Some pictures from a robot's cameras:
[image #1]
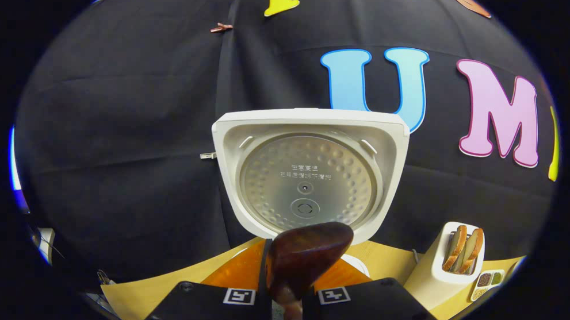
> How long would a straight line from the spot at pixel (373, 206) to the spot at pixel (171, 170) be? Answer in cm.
72
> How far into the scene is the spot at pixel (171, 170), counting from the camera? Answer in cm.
65
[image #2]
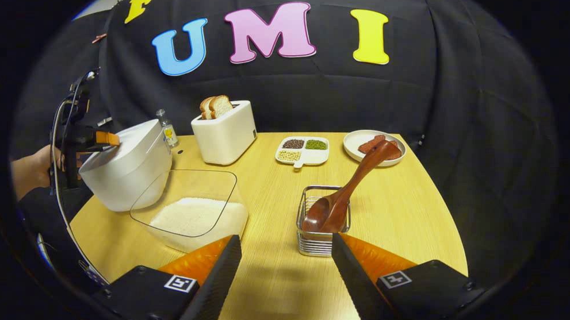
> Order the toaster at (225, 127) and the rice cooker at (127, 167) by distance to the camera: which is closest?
rice cooker
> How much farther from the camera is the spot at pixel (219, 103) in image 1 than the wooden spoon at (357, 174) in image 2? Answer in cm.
49
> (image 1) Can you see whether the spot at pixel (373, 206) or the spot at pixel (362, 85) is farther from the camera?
spot at pixel (362, 85)
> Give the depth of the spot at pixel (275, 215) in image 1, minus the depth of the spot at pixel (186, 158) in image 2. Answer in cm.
-35
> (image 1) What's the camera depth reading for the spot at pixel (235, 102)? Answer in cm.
73
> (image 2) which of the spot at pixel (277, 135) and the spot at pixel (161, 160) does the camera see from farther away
spot at pixel (277, 135)
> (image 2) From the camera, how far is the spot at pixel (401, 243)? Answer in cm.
26
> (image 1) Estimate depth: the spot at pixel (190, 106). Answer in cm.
68
